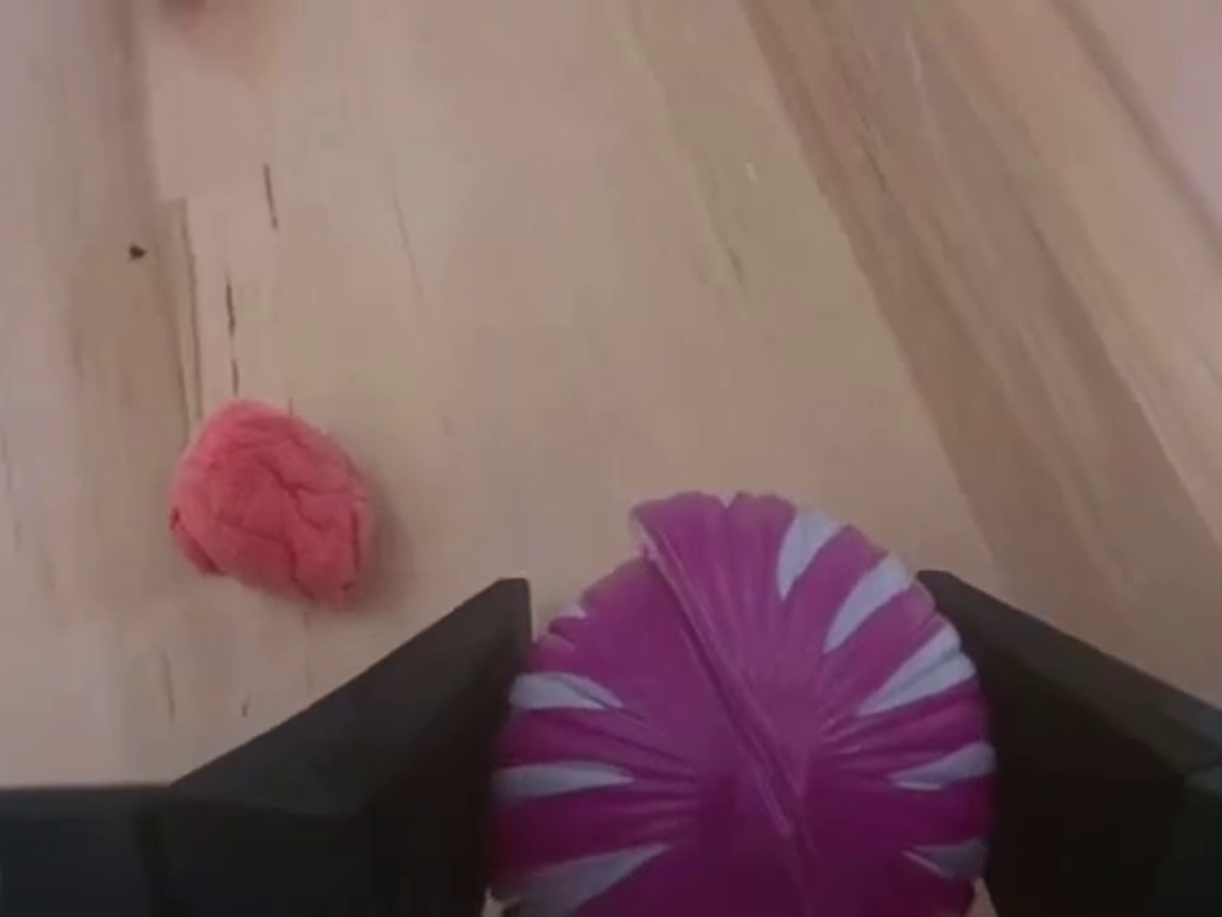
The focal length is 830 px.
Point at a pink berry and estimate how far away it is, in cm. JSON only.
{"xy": [276, 500], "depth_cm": 11.1}
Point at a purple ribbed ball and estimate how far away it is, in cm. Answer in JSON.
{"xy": [747, 689], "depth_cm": 7.8}
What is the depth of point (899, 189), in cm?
12.4
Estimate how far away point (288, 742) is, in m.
0.063
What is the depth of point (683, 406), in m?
0.118
